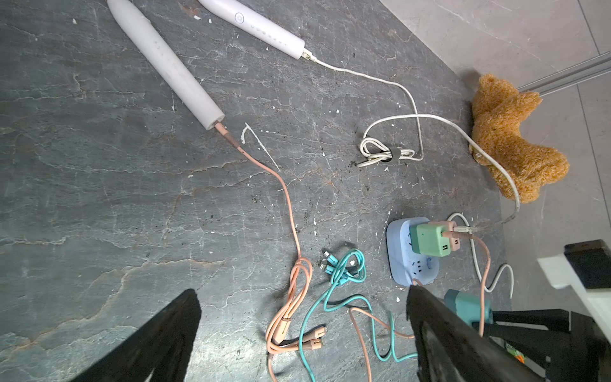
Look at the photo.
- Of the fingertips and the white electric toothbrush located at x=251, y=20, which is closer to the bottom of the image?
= the fingertips
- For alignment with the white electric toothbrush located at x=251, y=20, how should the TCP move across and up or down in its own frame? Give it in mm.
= left by 65 / up by 136
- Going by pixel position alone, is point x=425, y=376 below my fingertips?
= yes
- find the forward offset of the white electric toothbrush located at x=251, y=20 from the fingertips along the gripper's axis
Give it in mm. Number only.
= 256
